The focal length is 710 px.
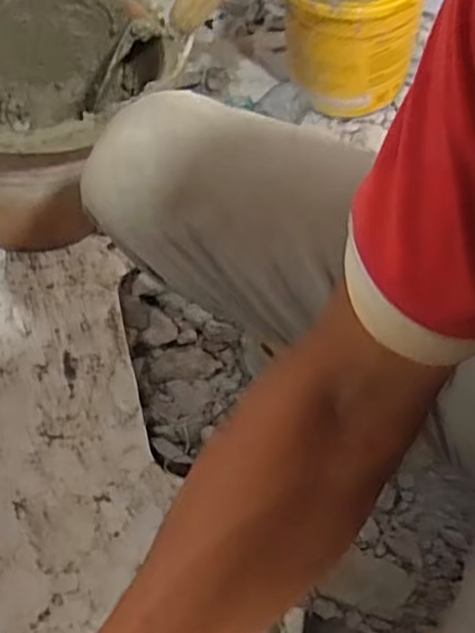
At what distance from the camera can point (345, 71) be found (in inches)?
37.46

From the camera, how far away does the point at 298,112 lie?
920 millimetres

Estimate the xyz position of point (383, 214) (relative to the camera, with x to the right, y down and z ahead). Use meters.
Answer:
(0.058, -0.041, 0.292)

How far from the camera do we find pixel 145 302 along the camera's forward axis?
792 mm

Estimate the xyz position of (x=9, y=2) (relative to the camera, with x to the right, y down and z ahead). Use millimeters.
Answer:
(-243, -334, 760)

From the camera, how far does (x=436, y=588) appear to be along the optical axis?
67.4cm

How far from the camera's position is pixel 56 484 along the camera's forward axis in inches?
25.26

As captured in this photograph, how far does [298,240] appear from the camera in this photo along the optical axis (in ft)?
1.62

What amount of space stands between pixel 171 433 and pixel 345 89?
545 mm

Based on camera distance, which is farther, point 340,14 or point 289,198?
point 340,14

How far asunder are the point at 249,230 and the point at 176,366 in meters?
0.31

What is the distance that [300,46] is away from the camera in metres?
0.97

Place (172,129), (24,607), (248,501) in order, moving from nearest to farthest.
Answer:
(248,501) < (172,129) < (24,607)

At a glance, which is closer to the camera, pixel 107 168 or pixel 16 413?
pixel 107 168

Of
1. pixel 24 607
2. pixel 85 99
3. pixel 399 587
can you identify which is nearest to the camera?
pixel 24 607

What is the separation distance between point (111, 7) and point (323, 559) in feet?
2.17

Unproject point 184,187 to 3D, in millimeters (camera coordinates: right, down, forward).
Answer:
(-36, -86, 483)

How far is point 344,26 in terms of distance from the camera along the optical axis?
34.47 inches

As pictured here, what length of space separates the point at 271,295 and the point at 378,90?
1.901 ft

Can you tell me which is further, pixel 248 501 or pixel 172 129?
pixel 172 129

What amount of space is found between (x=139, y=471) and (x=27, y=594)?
0.14m

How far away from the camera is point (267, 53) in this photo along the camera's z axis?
3.618 feet

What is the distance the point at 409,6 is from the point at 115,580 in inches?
28.38
